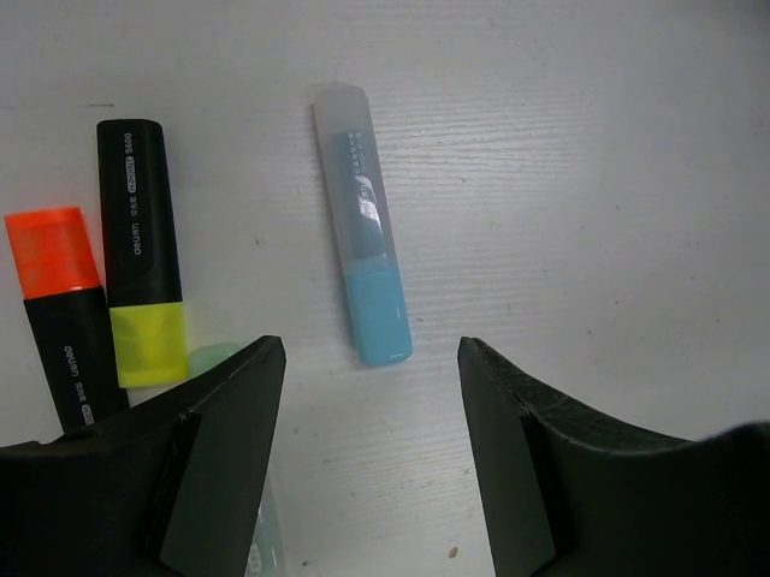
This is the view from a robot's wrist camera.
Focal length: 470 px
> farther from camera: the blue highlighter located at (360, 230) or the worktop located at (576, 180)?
the worktop
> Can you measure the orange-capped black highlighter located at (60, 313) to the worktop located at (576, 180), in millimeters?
229 mm
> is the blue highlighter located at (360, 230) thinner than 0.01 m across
no
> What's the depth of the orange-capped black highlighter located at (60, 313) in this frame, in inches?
6.9 in
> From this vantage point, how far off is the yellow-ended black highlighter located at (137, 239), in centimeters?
18.0 cm
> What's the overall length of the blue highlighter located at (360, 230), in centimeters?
12.0 cm
